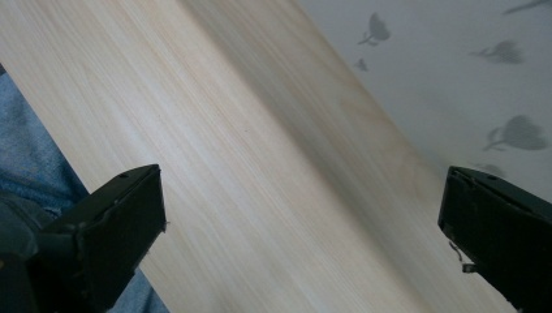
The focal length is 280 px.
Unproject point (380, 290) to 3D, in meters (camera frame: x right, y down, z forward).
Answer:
(0.091, 0.116, 0.243)

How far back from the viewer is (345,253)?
0.247 metres

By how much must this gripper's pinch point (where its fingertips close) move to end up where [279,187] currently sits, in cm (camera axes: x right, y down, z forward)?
(-0.5, 2.1, 14.4)

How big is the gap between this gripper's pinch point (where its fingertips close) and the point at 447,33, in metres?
0.099

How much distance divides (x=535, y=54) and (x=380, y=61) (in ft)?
0.331

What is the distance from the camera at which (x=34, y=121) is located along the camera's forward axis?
11.72 inches

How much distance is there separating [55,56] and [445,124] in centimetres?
35.6

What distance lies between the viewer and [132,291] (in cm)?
27.5

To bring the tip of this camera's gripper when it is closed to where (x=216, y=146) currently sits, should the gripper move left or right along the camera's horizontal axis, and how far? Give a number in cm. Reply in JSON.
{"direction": "left", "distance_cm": 6.3}

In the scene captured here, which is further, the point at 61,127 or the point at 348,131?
the point at 61,127

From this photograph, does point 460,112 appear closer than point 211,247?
Yes

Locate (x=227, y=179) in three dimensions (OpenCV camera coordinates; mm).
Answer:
(-44, 21, 260)

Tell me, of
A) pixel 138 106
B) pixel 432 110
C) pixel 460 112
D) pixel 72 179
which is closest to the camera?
pixel 460 112

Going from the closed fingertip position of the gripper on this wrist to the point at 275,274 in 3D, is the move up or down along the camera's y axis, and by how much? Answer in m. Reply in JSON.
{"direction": "down", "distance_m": 0.098}

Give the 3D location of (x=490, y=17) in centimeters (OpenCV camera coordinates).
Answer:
(8.4, -5.4, 11.0)

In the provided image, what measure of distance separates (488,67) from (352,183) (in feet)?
0.475

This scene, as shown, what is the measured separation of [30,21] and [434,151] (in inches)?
15.86

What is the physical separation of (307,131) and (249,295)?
156mm

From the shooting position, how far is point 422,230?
0.245m

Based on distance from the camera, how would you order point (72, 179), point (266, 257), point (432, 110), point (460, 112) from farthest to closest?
point (72, 179) → point (266, 257) → point (432, 110) → point (460, 112)

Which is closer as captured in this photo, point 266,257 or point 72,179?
point 266,257

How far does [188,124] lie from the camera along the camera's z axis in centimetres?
26.7

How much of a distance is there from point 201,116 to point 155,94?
5.1cm

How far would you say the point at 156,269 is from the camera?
25.8 cm

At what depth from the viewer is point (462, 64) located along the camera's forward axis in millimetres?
136

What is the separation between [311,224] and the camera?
0.825ft

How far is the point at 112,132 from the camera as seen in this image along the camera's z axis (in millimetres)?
272
